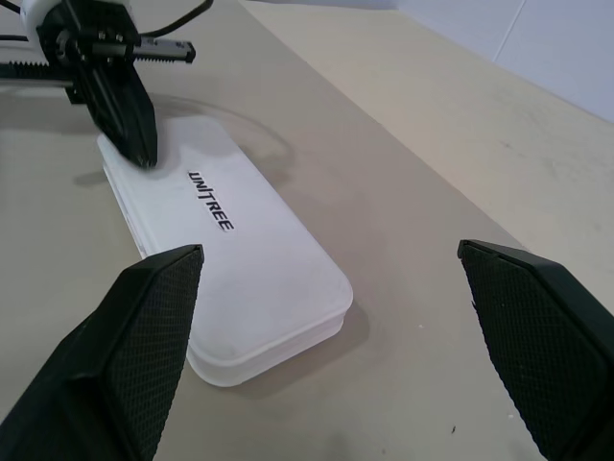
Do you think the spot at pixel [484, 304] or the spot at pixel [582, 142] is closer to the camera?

spot at pixel [484, 304]

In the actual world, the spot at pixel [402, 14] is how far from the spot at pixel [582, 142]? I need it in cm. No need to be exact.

48

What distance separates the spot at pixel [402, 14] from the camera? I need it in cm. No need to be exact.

80

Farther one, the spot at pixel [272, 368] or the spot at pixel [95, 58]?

spot at pixel [95, 58]

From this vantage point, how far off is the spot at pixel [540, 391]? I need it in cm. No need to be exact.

7

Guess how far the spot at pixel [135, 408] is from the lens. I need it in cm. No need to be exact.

6

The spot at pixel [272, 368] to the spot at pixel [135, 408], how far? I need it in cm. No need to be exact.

13

